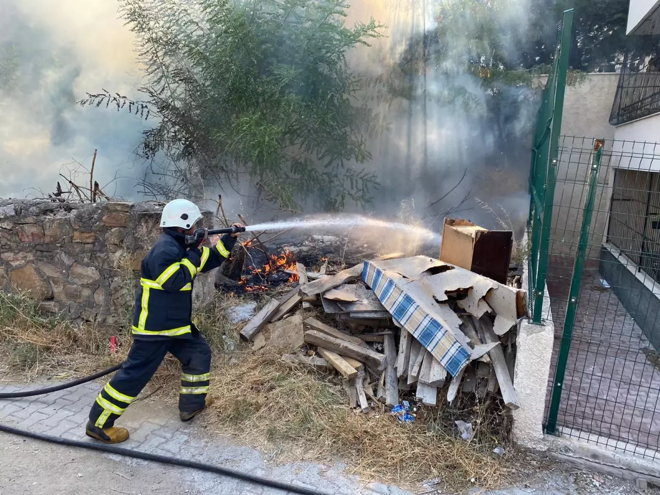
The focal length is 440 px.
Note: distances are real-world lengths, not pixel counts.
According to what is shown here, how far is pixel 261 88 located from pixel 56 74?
430 cm

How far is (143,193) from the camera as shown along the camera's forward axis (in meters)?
8.93

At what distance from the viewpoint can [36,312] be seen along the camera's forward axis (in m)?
4.98

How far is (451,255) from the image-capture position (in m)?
5.07

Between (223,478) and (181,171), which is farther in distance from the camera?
(181,171)

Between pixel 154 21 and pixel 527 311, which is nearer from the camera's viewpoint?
pixel 527 311

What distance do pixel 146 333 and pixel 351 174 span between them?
6.54m

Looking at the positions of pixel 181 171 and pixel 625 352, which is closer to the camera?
pixel 625 352

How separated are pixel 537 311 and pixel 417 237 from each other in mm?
4867

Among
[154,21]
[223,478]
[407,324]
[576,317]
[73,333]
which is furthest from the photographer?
[154,21]

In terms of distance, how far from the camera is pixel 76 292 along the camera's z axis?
491cm

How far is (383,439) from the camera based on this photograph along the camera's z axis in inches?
132

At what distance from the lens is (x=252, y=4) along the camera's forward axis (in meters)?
7.68

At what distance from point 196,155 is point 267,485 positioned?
6.87m

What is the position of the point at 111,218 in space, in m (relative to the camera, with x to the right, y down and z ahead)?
(-2.28, -0.31, 4.64)

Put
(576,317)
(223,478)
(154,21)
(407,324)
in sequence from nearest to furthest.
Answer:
(223,478) < (407,324) < (576,317) < (154,21)

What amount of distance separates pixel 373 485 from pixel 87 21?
32.2ft

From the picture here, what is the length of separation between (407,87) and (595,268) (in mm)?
5203

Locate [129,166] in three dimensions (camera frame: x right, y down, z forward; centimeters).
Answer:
(-410, -166, 909)

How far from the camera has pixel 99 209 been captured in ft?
15.3

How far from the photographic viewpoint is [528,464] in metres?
3.24

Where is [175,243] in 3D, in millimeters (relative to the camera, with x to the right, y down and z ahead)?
(-1185, -32, 3418)

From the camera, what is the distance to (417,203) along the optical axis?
32.9 feet
